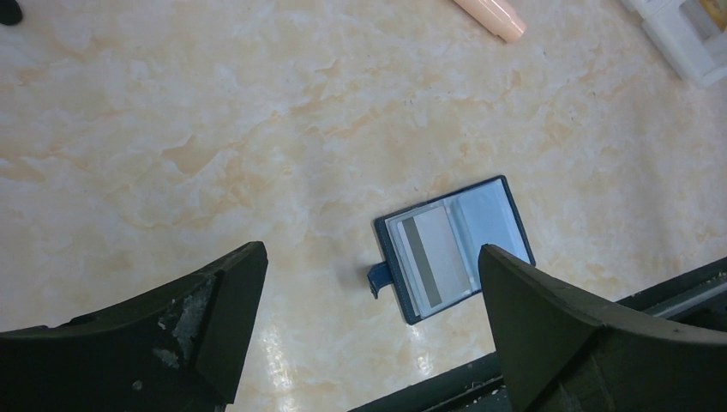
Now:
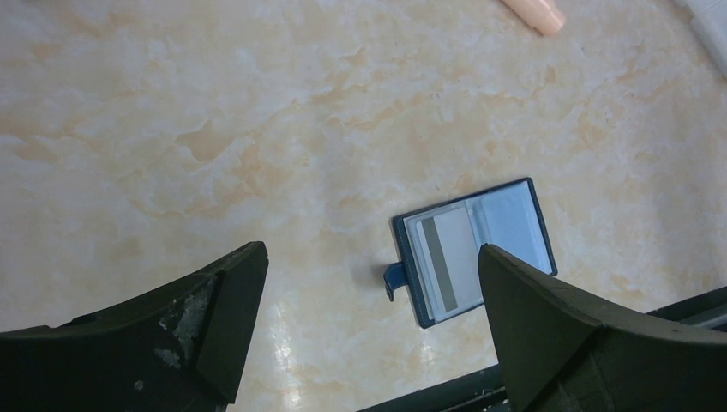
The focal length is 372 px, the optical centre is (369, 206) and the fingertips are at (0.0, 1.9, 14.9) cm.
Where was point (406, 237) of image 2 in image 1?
[389, 237]
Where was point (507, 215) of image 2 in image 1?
[484, 211]
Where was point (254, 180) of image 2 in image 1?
[238, 190]
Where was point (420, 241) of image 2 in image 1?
[402, 241]
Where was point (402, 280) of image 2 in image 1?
[387, 279]
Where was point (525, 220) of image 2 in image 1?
[501, 215]
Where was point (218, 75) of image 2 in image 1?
[199, 91]
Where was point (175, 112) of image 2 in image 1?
[159, 129]
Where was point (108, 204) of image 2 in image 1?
[96, 220]
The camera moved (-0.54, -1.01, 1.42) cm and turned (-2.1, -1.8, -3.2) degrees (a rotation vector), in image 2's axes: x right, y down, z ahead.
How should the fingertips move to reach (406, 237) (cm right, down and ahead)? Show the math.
Same point in image 1: (389, 237)
Lens distortion: small
Without the rotation = (389, 237) rotated by (2.1, 1.8, 3.2) degrees = (399, 225)
Shift in y = 225 − 237 = -12 px
Pixels from centre = 225 − 206 = 19 px
Depth = (focal length × move down − pixels from centre × move ahead) ÷ shift = (372 × (-1.01) − 19 × 1.42) ÷ (-12) = (-375.72 − 26.98) ÷ (-12) = -402.7 ÷ (-12) = 33.6 cm
Right of the camera = (x − centre x) × depth ÷ focal length = (406 − 369) × 33.6 ÷ 372 = 3.3 cm
Down from the camera = (y − centre y) × depth ÷ focal length = (237 − 206) × 33.6 ÷ 372 = 2.8 cm
Offset = (right, down, depth) − fingertips = (3.3, 2.8, 33.6) − (0.0, 1.9, 14.9) = (3.3, 0.9, 18.7) cm
If I closed now, would that point be between the fingertips? no
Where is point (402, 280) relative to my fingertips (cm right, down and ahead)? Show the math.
Same point in image 1: (387, 279)
Lens distortion: small
Without the rotation = (387, 279) rotated by (2.1, 1.8, 3.2) degrees = (395, 266)
Shift in y = 266 − 280 = -14 px
Pixels from centre = 266 − 206 = 60 px
Depth = (focal length × move down − pixels from centre × move ahead) ÷ shift = (372 × (-1.01) − 60 × 1.42) ÷ (-14) = (-375.72 − 85.2) ÷ (-14) = -460.92 ÷ (-14) = 32.9 cm
Right of the camera = (x − centre x) × depth ÷ focal length = (402 − 369) × 32.9 ÷ 372 = 2.9 cm
Down from the camera = (y − centre y) × depth ÷ focal length = (280 − 206) × 32.9 ÷ 372 = 6.5 cm
Offset = (right, down, depth) − fingertips = (2.9, 6.5, 32.9) − (0.0, 1.9, 14.9) = (2.9, 4.6, 18.0) cm
If I closed now, would that point be between the fingertips? no
